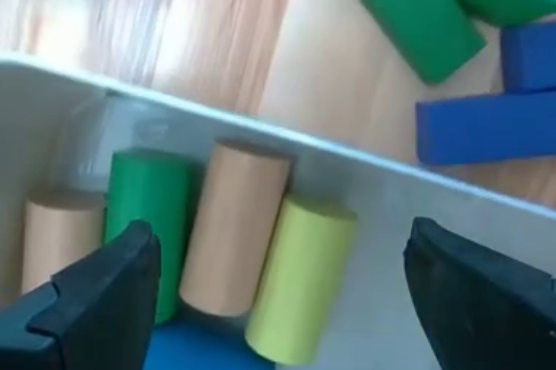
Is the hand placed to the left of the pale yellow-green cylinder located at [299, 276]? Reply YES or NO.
YES
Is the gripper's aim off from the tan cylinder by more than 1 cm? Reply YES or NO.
YES
